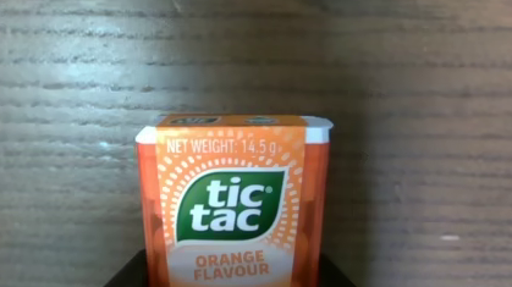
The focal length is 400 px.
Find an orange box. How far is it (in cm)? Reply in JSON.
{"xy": [231, 166], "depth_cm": 7.1}
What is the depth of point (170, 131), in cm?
7.1
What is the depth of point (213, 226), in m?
0.073
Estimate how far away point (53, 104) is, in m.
0.087
